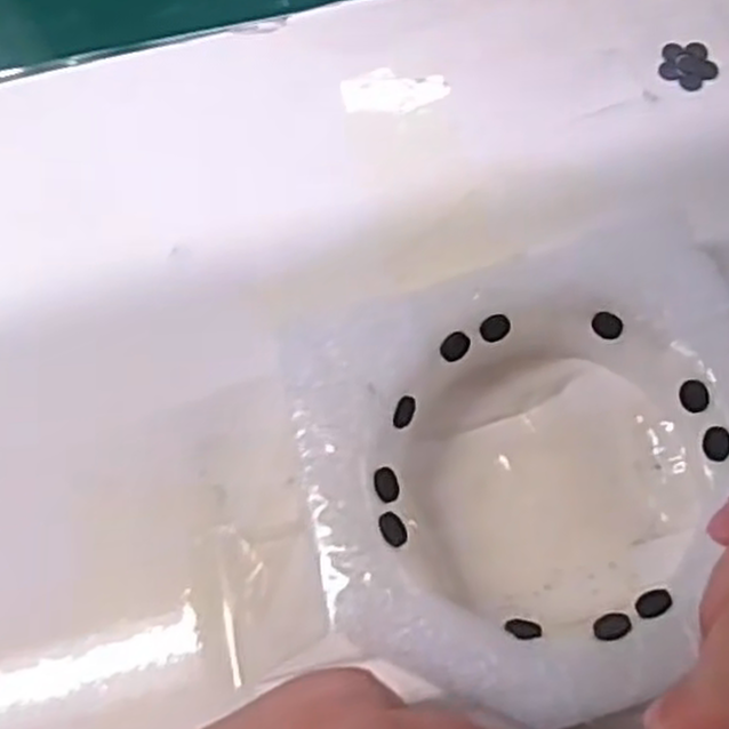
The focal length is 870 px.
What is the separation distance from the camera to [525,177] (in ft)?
1.127

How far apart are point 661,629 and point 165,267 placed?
0.714ft

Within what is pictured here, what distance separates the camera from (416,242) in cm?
32.9

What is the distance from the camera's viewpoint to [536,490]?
0.965 ft

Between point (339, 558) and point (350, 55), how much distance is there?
0.227 meters

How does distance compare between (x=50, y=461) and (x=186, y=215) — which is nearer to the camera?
(x=50, y=461)

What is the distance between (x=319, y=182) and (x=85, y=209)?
0.301 ft

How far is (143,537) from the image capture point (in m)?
0.304

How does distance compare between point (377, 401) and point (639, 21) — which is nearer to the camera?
point (377, 401)

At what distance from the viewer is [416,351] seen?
278mm

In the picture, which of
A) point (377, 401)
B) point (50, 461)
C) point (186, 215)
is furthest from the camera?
point (186, 215)

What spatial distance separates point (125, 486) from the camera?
313 mm

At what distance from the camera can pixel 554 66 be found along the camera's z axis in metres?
0.370

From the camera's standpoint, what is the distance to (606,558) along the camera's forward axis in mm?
283

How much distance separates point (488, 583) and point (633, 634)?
0.054 metres

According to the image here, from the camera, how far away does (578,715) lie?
233 mm

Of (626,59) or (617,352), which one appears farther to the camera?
(626,59)

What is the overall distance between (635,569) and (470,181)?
16.1 cm

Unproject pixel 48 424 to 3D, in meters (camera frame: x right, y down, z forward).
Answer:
(-0.105, 0.018, 0.323)

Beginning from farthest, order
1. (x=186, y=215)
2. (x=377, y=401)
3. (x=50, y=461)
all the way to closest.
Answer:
(x=186, y=215), (x=50, y=461), (x=377, y=401)

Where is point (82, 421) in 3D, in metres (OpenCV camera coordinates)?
(-0.094, 0.017, 0.323)

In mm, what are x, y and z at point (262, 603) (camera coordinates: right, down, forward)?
(-29, 71, 287)

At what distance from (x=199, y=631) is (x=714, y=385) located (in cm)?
17.5
